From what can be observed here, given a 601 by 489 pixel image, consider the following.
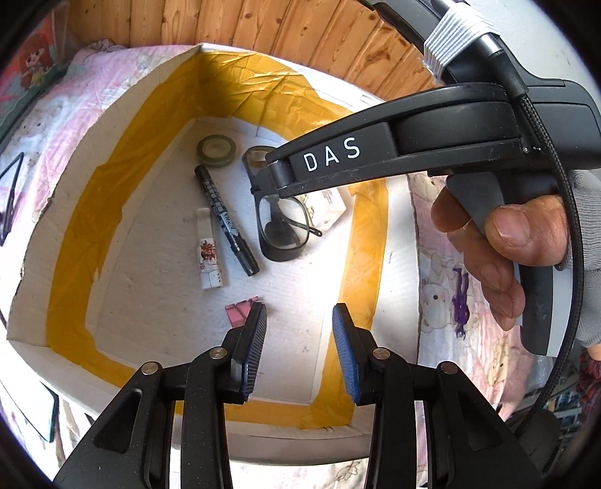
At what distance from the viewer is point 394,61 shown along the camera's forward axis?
0.357m

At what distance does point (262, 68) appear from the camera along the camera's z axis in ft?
0.606

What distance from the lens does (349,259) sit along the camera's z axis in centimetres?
21.4

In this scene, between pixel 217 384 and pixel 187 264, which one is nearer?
pixel 217 384

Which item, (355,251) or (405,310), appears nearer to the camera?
(405,310)

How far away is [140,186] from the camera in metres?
0.186

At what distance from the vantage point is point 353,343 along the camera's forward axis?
8.4 cm

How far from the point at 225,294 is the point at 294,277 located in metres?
0.069

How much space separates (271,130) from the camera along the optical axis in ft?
0.865

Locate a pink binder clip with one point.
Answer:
[241,310]

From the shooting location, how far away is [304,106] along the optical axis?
22.5 cm

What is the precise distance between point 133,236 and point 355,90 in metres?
0.265

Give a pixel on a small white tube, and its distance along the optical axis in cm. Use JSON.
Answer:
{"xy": [209, 256], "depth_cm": 19.8}

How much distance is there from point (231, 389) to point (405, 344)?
0.099m

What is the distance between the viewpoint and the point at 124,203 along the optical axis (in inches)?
6.48

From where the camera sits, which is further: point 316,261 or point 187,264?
point 316,261

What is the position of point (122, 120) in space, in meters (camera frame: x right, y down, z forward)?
(-0.132, -0.098, 0.118)

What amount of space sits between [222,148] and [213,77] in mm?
89

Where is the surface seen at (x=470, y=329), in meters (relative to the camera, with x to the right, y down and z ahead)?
(0.290, 0.133, 0.292)
